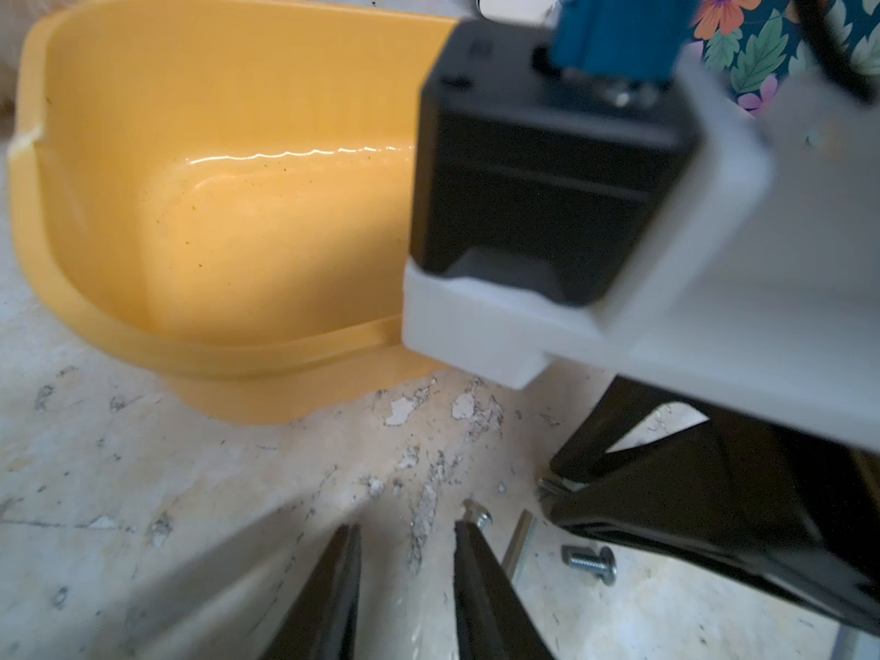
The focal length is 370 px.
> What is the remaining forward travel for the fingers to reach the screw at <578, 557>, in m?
0.023 meters forward.
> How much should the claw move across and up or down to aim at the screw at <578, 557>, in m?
Shift it 0.060 meters right and 0.043 meters down.
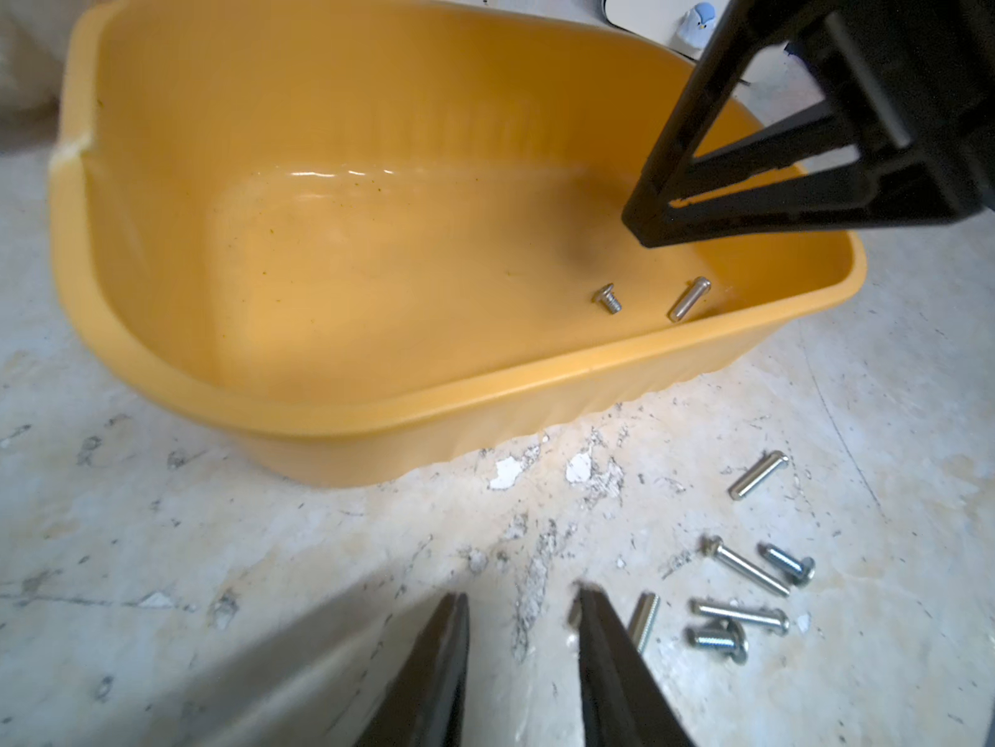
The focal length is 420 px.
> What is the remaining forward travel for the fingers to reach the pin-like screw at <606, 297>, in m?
0.128 meters forward.
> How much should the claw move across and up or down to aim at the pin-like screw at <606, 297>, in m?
Shift it 0.035 meters right and 0.030 meters up.
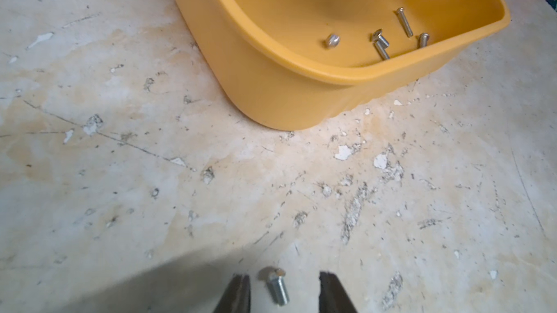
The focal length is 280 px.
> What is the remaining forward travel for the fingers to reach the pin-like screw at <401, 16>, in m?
0.227 meters forward.
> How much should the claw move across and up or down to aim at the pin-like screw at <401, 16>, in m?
Shift it 0.110 meters right and 0.060 meters up.
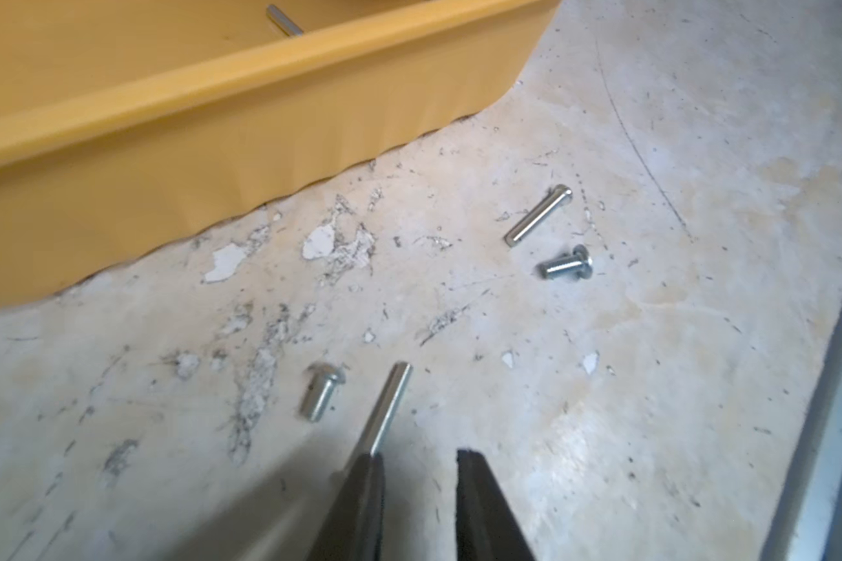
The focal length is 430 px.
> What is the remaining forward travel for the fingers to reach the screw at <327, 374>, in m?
0.026 meters forward.
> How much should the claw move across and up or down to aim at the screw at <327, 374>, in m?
Shift it 0.027 meters left and 0.001 meters up.
